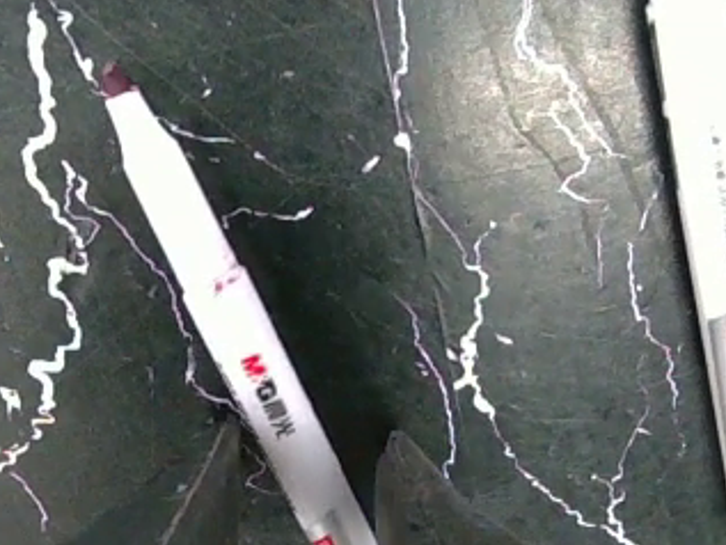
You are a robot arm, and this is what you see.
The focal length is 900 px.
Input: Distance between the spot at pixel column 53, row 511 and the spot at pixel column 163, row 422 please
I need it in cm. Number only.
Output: 2.8
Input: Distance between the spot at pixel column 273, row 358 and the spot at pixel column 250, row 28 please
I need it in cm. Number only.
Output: 4.7
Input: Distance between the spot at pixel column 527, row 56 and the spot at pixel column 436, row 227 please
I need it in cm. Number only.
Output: 2.7
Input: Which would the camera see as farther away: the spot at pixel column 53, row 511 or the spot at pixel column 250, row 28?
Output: spot at pixel column 53, row 511
